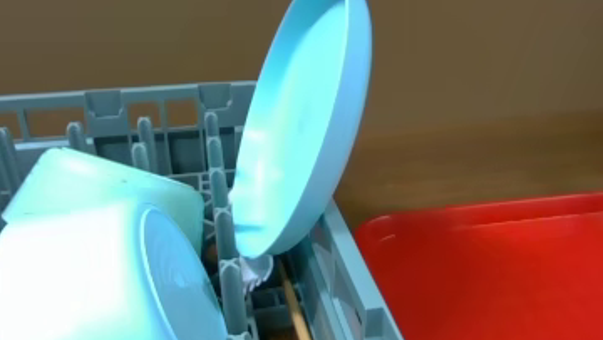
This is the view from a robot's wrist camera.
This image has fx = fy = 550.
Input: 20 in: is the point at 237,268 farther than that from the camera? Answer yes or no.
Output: No
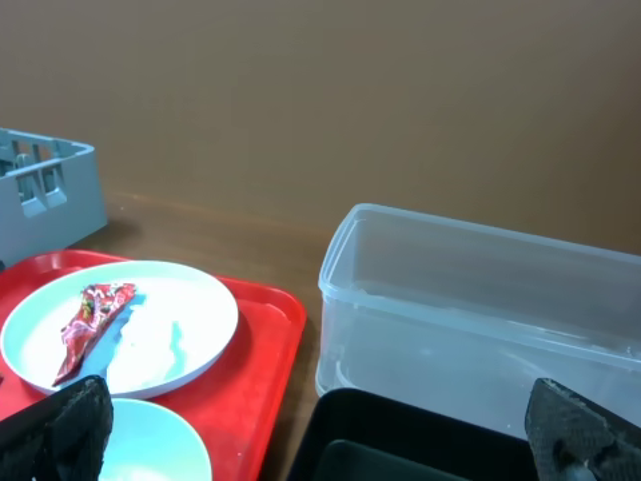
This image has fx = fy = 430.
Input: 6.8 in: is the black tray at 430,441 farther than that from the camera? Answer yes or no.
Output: Yes
